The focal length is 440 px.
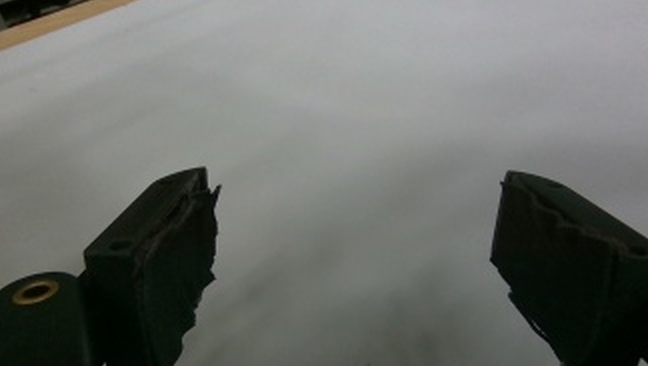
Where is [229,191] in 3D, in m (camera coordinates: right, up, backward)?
(-0.051, -0.004, -0.230)

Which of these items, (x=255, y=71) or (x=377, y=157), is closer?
(x=377, y=157)

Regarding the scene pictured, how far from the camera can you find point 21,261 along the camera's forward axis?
203mm

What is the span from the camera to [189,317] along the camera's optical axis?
0.09 metres

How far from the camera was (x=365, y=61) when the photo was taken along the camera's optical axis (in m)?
0.32

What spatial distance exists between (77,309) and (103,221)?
0.18 m

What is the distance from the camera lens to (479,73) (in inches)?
11.81

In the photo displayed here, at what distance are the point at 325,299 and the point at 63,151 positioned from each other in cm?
19.0

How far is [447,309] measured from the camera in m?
0.18

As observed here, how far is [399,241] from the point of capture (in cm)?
20.3

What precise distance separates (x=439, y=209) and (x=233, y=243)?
0.334ft

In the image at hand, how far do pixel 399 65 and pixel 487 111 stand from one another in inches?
2.92

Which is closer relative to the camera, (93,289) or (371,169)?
(93,289)

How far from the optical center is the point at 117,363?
0.07m

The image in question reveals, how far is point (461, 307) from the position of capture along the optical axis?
179mm

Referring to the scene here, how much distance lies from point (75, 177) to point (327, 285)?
0.16 m

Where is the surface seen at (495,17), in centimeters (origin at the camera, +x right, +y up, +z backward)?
(14.0, 13.6, -35.7)

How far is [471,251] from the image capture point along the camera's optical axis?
19.8 cm

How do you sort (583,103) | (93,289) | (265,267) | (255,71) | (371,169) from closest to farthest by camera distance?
1. (93,289)
2. (265,267)
3. (371,169)
4. (583,103)
5. (255,71)

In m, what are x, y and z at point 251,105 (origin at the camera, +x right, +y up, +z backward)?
(-0.048, 0.051, -0.285)

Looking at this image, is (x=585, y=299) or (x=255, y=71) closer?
(x=585, y=299)

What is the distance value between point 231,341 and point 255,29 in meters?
0.27

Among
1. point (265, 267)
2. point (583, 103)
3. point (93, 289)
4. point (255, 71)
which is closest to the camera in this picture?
point (93, 289)
